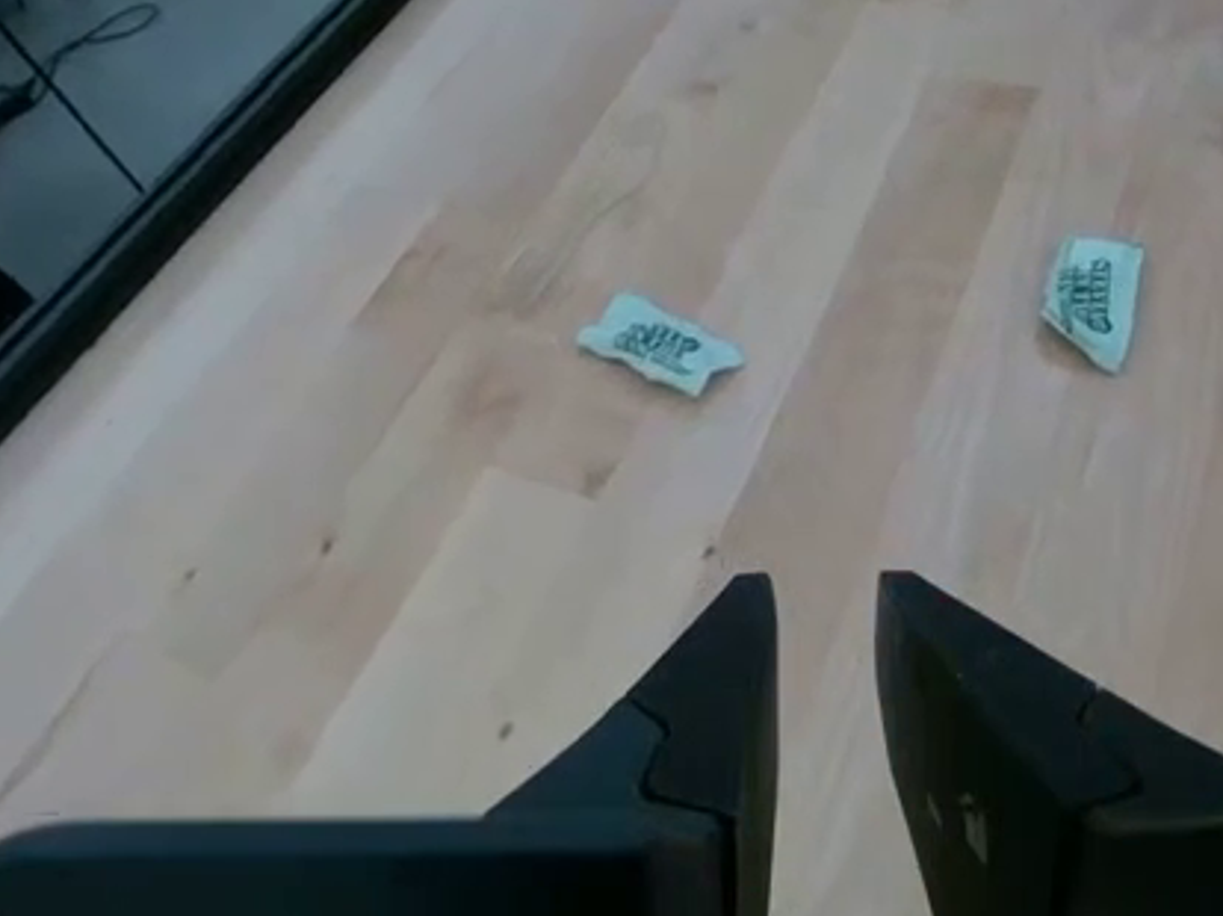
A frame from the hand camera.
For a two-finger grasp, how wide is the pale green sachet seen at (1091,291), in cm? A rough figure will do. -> about 3 centimeters
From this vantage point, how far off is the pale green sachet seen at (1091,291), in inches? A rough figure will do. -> about 14 inches
